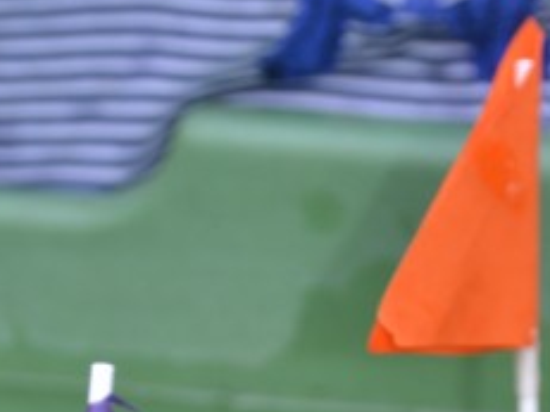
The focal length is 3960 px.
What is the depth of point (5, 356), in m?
1.21
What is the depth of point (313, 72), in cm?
121.6
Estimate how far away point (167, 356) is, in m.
1.20
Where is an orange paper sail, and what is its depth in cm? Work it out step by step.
Pixel: (479, 229)
Endpoints: (439, 351), (541, 29)
Apparent size = √((541 − 439)² + (351 − 29)²) = 338 px
Physical size ≈ 8.3 cm
Depth = focal length × physical size ÷ apparent size = 3960 × 8.3 ÷ 338 = 97.2 cm
